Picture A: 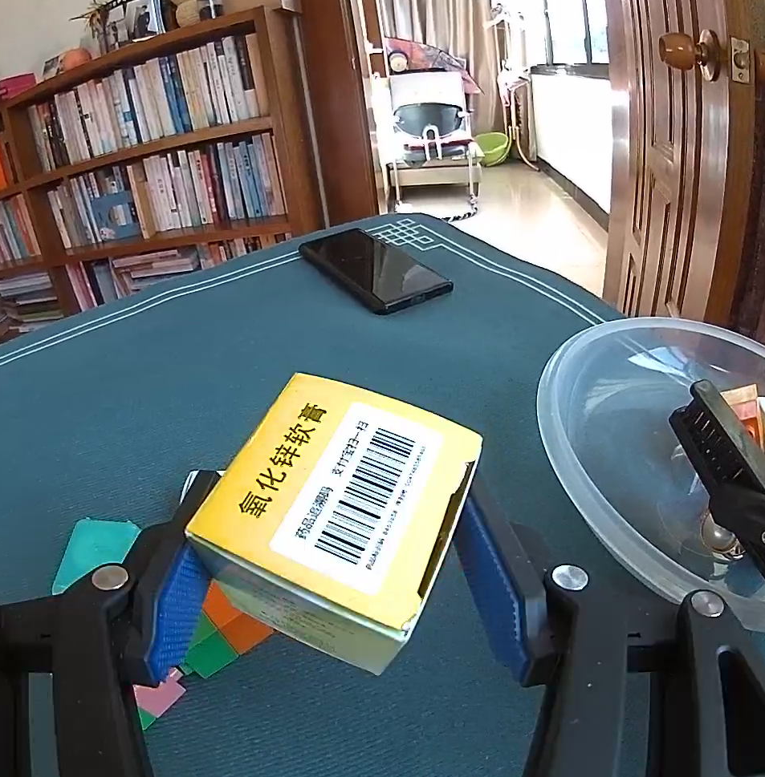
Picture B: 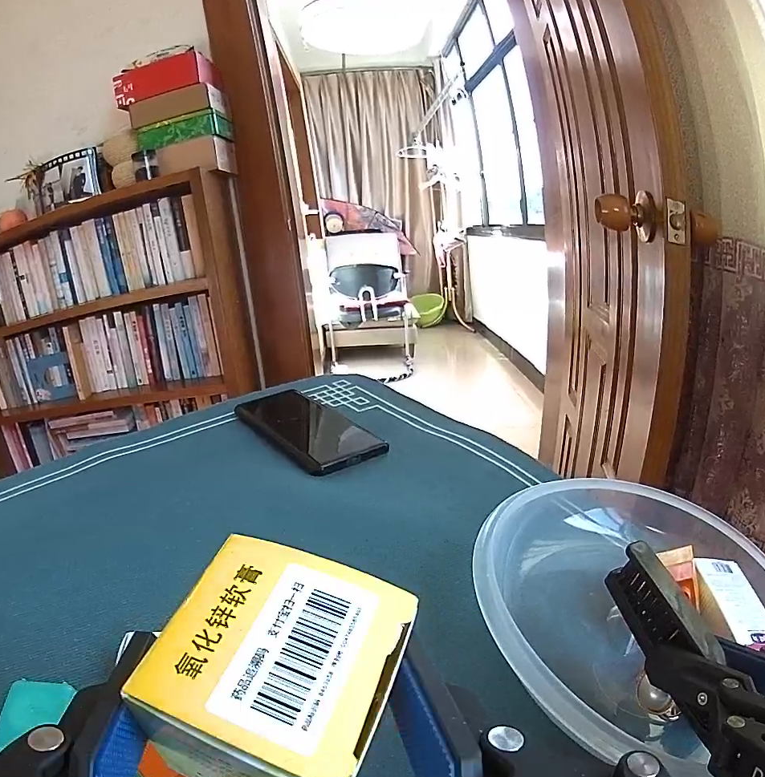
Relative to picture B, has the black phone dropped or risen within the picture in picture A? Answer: risen
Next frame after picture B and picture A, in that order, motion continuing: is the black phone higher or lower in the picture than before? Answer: higher
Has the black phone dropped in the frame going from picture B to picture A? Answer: no
